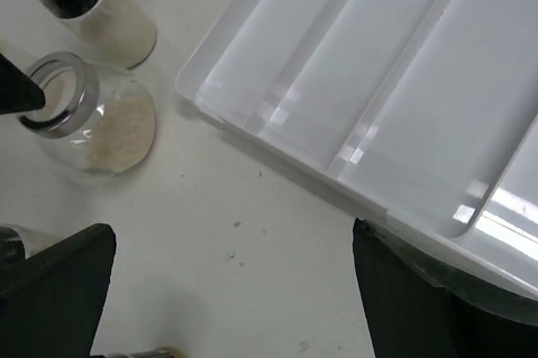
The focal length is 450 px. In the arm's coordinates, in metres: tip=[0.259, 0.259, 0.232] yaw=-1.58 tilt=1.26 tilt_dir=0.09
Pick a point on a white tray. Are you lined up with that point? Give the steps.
White tray: pixel (409, 47)
Spot straight below the gripper: (326, 294)
Offset right in the picture ≈ 0.085 m
Offset up in the picture ≈ 0.193 m
Picture right, in the arm's axes = (cos(yaw), sin(yaw)) = (cos(-1.58), sin(-1.58)) = (-0.009, -1.000)
Picture up, in the arm's axes = (-sin(yaw), cos(yaw)) = (1.000, -0.009)
Move = offset right × picture right + offset up × picture up = 0.085 × (-0.009, -1.000) + 0.193 × (1.000, -0.009) = (0.192, -0.087) m
New position = tip + move = (0.259, 0.259) + (0.192, -0.087) = (0.451, 0.172) m
Distance to move = √(0.192² + (-0.087)²) = 0.211 m
Lined up (within 0.02 m)? 0.211 ≥ 0.02, so no
